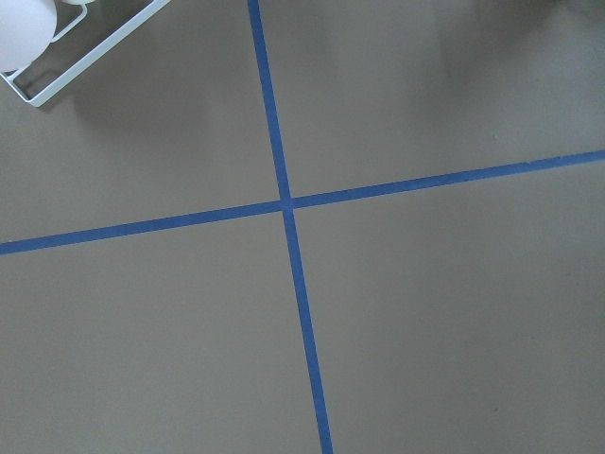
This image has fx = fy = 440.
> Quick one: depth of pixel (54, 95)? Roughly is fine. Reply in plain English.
Maybe 386 millimeters.
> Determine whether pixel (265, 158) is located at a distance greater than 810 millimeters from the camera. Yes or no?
No.
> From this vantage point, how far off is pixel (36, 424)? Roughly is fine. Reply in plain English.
I'd estimate 375 millimeters.
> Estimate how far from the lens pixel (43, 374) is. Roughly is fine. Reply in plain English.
377 millimeters.
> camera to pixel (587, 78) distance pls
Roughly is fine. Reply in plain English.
423 millimeters from the camera.
